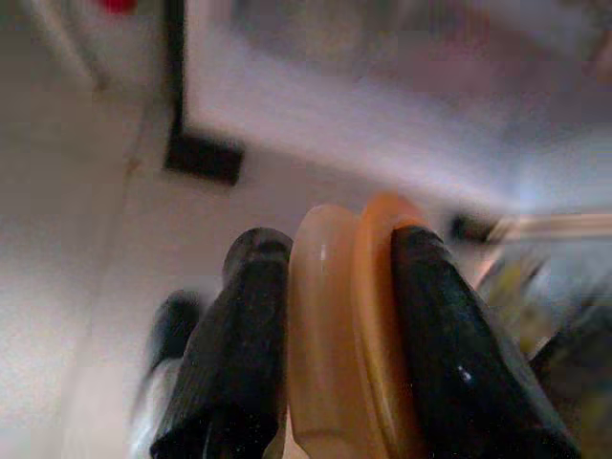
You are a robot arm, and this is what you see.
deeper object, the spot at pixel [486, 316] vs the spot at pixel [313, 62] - The spot at pixel [313, 62]
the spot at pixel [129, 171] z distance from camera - 57.9 centimetres
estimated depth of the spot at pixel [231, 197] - 60.8 centimetres
